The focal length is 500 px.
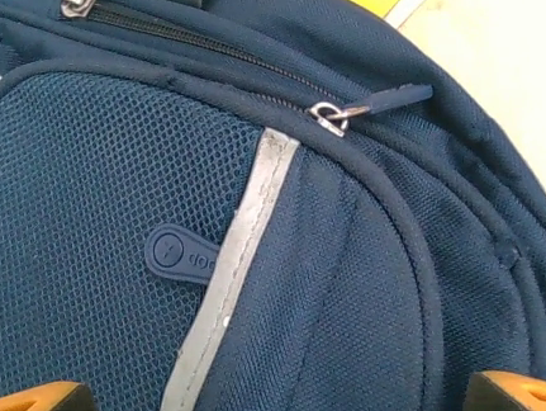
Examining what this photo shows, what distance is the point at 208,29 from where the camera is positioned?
162 millimetres

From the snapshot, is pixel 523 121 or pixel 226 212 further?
pixel 523 121

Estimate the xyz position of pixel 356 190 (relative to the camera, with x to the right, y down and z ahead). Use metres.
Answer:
(0.019, -0.003, 0.115)

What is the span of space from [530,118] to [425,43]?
0.155 feet

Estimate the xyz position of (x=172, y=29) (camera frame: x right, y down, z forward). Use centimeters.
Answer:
(-3.3, -5.8, 16.5)

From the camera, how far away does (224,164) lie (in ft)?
0.402

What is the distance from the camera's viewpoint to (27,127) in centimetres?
14.6

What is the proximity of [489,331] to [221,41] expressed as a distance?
0.116 m

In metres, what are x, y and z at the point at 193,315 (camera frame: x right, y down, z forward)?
(-0.019, 0.026, 0.115)

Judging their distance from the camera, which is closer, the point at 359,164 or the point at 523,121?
the point at 359,164

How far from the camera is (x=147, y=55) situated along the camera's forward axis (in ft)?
0.525

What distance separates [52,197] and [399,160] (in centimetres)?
9.5

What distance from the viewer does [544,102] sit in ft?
0.558

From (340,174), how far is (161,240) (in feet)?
0.150

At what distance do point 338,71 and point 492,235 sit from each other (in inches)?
2.68

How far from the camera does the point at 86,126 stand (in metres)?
0.138

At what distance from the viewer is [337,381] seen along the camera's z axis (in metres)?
0.107

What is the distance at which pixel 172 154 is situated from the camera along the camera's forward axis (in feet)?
0.423

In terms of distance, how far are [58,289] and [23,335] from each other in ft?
0.051

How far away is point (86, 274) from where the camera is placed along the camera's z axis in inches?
4.99
